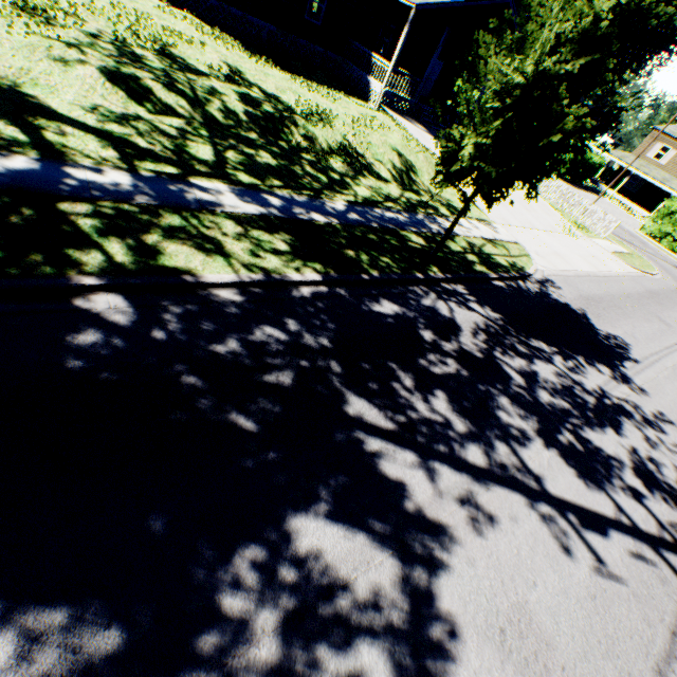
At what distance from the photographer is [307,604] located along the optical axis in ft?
10.2

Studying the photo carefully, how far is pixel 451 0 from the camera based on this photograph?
16.2m

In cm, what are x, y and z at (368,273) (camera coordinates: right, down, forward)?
(66, -142, 739)

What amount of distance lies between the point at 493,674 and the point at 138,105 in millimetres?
12428

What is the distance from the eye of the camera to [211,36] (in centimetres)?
1431

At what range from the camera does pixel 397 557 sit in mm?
3678

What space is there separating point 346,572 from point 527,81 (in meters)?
7.69

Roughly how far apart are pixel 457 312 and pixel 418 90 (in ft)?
59.1

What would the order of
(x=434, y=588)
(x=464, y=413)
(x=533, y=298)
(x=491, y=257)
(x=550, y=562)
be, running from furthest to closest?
(x=491, y=257), (x=533, y=298), (x=464, y=413), (x=550, y=562), (x=434, y=588)

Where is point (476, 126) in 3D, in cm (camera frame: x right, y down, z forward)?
(249, -383, 612)

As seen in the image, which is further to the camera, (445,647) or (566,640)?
(566,640)

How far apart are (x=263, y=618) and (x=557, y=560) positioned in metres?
3.85

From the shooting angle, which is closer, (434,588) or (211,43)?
(434,588)

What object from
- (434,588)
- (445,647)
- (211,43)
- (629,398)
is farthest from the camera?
(211,43)

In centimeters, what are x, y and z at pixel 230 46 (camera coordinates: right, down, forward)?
(-464, -1252, 1449)

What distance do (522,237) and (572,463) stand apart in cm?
1151

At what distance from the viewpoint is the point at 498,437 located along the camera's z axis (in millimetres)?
5586

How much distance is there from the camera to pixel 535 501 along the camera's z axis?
495 cm

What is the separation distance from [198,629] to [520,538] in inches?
154

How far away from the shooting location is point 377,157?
13.1 m

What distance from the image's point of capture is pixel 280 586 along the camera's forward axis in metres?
3.11

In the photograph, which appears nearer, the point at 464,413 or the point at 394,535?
the point at 394,535

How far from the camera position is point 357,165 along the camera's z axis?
1208 cm
